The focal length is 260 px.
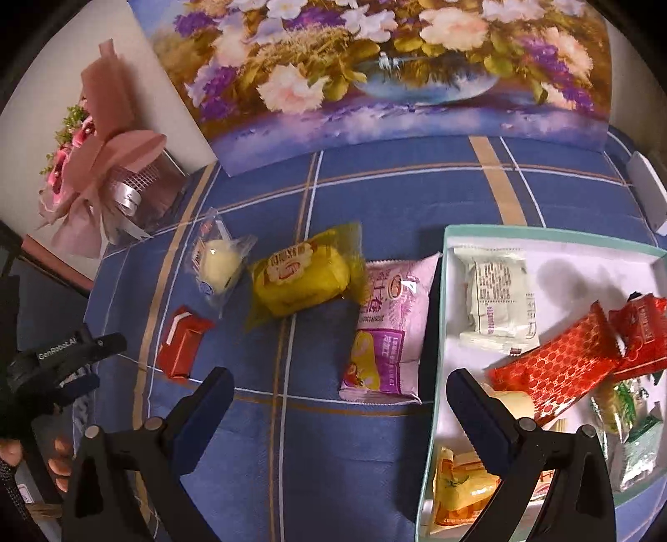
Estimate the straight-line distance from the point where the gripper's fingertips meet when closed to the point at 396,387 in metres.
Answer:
0.040

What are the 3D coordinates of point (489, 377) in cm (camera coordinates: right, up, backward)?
(10.8, -6.0, -15.2)

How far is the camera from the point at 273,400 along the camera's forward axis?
0.198 metres

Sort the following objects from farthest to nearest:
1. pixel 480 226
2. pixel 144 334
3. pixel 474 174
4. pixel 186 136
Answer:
pixel 186 136
pixel 144 334
pixel 474 174
pixel 480 226

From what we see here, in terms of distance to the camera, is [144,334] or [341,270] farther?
[144,334]

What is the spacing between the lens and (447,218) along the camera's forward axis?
212mm

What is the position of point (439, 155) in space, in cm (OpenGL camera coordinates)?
(11.6, 15.7, -24.4)

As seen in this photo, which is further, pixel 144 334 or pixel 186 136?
pixel 186 136

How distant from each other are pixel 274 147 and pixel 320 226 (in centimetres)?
16.0

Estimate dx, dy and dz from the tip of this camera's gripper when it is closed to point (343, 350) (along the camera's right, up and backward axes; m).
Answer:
(0.003, -0.008, -0.068)

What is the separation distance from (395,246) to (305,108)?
209 millimetres

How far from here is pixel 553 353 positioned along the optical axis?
0.131 metres

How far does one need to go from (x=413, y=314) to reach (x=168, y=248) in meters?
0.377

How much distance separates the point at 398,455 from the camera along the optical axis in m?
0.153

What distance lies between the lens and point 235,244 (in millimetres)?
231

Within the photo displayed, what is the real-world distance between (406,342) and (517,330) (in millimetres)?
81

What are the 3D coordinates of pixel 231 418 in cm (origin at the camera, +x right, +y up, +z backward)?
(-9.9, -11.6, -20.2)

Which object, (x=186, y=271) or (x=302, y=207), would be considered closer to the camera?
(x=302, y=207)

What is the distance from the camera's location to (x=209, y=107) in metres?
0.246

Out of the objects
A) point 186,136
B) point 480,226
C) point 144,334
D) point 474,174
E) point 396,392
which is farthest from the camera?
point 186,136

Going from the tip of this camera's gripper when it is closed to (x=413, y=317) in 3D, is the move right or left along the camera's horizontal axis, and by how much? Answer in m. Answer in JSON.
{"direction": "right", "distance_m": 0.045}

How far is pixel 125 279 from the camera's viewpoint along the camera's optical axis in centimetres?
36.5

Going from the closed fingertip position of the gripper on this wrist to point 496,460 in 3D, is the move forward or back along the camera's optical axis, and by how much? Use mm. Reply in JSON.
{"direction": "back", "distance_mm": 73}

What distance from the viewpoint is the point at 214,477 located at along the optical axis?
0.182 metres

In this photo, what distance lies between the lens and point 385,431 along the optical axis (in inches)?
6.45

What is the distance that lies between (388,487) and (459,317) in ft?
0.453

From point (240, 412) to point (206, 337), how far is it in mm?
90
